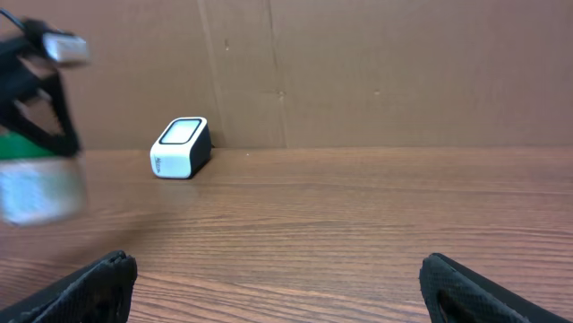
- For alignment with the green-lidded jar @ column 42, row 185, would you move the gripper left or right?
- Left
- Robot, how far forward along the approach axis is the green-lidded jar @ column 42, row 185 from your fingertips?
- 153 mm
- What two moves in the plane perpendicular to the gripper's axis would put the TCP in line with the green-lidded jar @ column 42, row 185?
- 218 mm to the left / 57 mm down
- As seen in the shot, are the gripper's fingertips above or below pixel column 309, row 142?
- Below
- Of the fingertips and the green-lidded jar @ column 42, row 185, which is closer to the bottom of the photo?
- The fingertips
